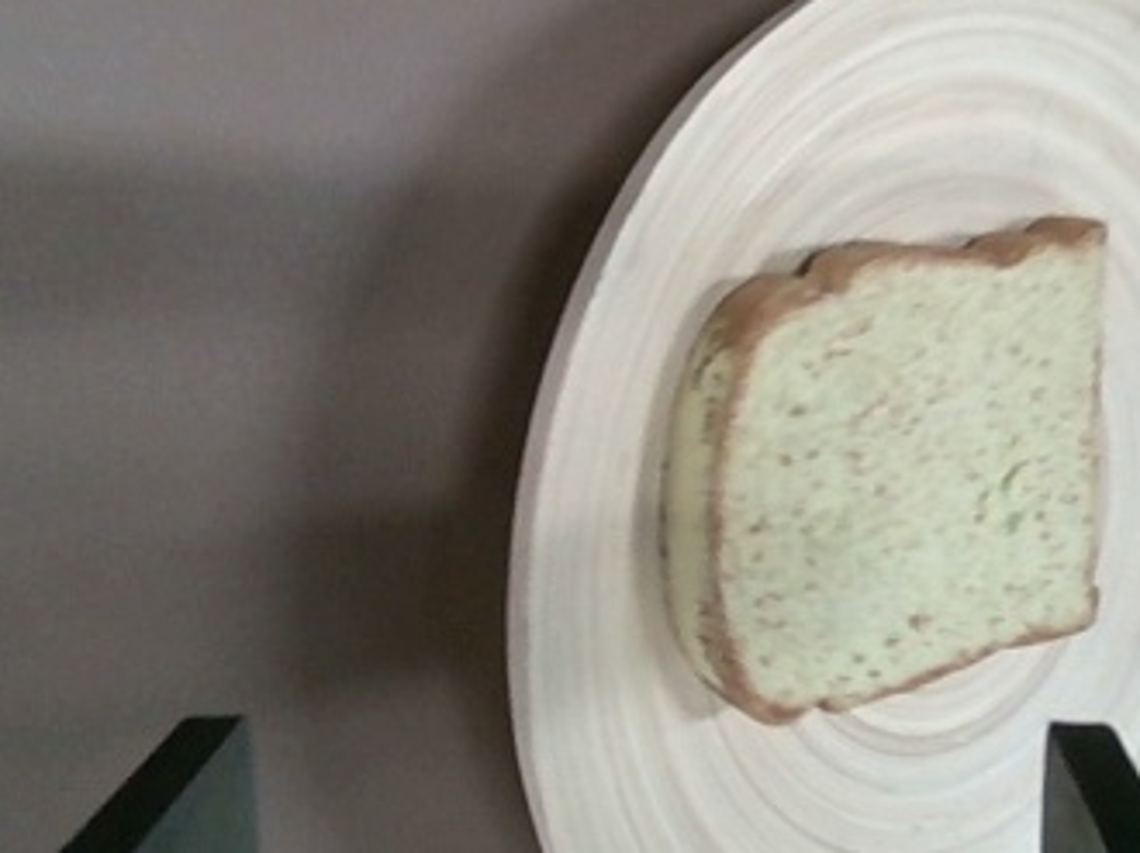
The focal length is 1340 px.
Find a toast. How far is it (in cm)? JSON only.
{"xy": [903, 461], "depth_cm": 32.4}
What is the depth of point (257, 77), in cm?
26.4
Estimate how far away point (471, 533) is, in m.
0.296
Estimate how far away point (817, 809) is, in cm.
33.7
